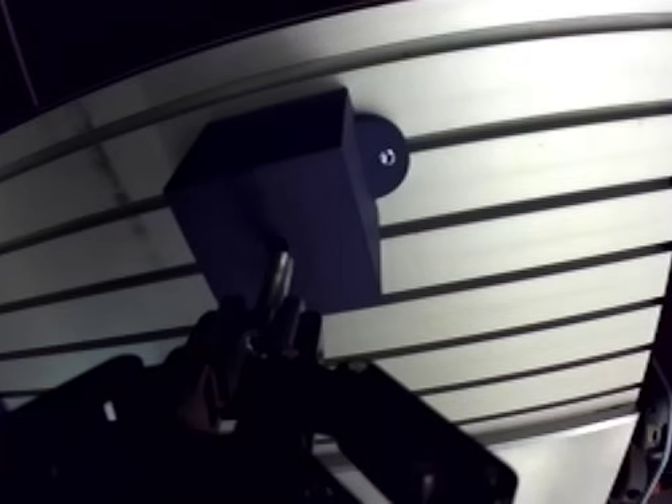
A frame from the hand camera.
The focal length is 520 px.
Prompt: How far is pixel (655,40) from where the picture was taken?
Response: 0.210 m

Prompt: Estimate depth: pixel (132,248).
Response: 0.302 m

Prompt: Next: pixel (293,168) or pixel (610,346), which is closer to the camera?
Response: pixel (293,168)

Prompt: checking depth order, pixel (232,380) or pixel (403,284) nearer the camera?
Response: pixel (232,380)

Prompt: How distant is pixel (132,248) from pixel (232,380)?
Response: 0.185 m

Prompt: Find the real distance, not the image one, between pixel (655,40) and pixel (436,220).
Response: 0.161 m

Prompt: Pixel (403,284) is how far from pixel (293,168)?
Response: 0.143 m

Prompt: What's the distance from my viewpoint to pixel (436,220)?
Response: 0.289 m

